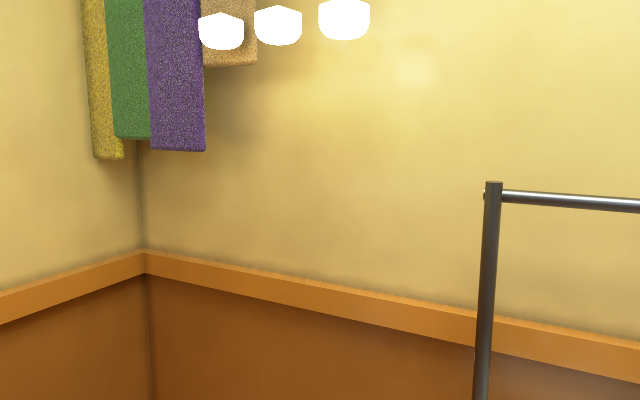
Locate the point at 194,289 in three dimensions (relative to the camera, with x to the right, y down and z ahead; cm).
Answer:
(-46.2, 32.9, 173.1)

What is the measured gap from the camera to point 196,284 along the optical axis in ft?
5.44

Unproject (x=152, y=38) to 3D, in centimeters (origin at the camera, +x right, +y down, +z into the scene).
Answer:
(-49.6, -47.8, 139.3)

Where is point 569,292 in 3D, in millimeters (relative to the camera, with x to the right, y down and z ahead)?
(599, 222, 1130)

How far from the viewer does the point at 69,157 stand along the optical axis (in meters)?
1.53

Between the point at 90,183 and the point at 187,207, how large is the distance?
0.33 m

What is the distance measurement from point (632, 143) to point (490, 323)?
0.50 meters

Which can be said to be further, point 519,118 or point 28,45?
point 28,45

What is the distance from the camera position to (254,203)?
1.54m

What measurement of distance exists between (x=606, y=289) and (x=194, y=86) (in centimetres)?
118.1

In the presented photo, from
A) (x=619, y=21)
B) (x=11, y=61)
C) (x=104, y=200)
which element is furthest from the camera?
(x=104, y=200)

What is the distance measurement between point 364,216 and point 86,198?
0.95 m

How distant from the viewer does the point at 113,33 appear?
57.74 inches

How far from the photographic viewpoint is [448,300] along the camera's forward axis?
1.28 m

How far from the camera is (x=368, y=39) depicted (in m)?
1.27

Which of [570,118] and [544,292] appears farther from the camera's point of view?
[544,292]

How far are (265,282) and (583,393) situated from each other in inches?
36.18

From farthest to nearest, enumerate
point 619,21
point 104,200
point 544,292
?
point 104,200, point 544,292, point 619,21

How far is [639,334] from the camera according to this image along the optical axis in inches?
42.26

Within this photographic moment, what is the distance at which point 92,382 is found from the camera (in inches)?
66.16

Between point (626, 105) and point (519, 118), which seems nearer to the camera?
point (626, 105)

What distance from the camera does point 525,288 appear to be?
3.860 feet

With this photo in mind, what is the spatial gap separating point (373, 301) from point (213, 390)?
0.82 metres
